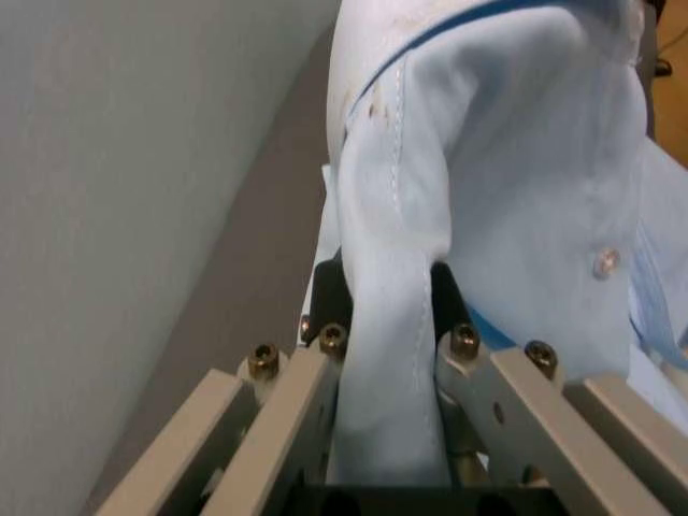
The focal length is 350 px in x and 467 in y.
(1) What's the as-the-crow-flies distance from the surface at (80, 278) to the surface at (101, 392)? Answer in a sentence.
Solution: A string stretched from the surface at (80, 278) to the surface at (101, 392) would measure 12.7 centimetres.
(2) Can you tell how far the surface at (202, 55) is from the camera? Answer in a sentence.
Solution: The distance from the camera to the surface at (202, 55) is 54.7 centimetres.
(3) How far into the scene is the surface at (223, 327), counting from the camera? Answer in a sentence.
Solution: Looking through the camera, the surface at (223, 327) is about 53.3 centimetres away.
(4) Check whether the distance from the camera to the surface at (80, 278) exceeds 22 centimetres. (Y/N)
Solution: Y
